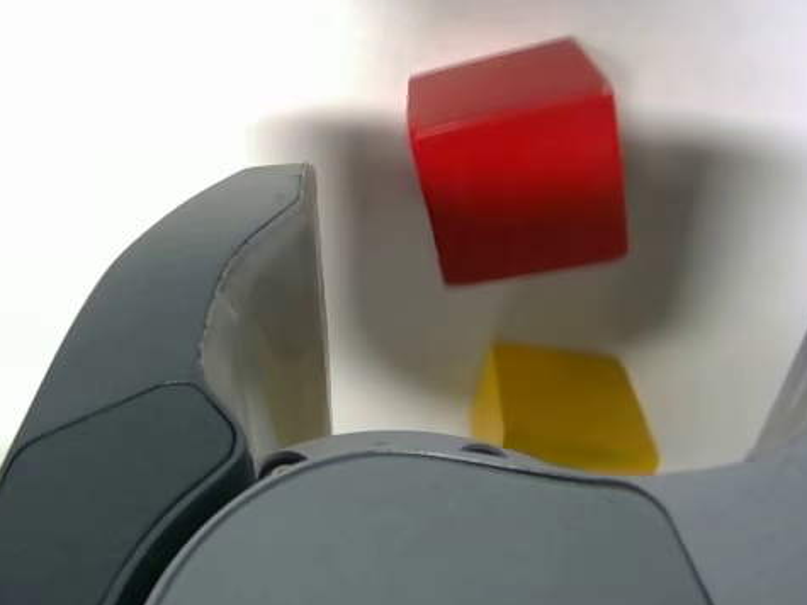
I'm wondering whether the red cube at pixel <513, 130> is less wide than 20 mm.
No
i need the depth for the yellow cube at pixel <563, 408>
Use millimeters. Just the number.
184
